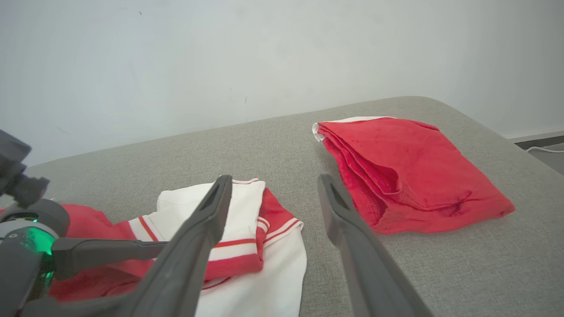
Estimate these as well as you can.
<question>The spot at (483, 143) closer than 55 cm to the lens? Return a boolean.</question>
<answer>true</answer>
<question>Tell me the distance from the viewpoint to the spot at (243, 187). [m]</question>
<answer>0.245</answer>
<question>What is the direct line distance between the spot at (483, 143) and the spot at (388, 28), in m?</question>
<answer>0.354</answer>
